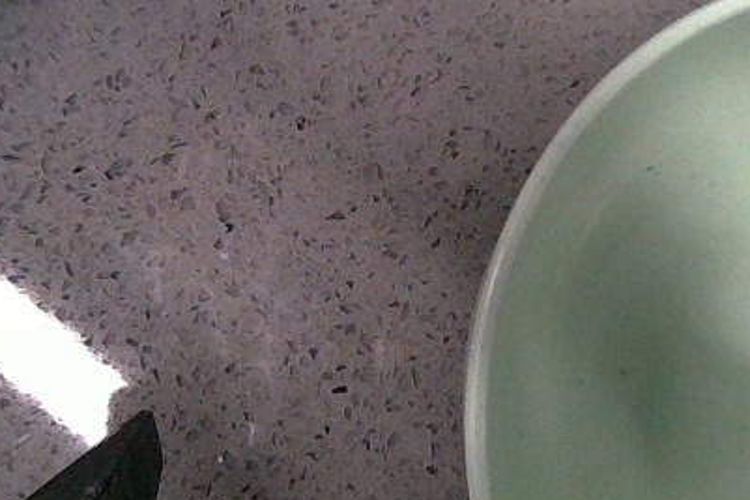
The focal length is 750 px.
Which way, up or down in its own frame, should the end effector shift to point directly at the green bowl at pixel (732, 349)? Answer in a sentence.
In the gripper's own frame, pointing straight at the green bowl at pixel (732, 349) requires the gripper to move down.
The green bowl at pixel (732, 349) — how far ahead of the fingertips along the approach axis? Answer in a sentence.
The forward offset of the green bowl at pixel (732, 349) from the gripper's fingertips along the tool axis is 4.8 centimeters.
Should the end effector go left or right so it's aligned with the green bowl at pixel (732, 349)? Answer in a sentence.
To grasp the green bowl at pixel (732, 349), the jaws have to slide right.
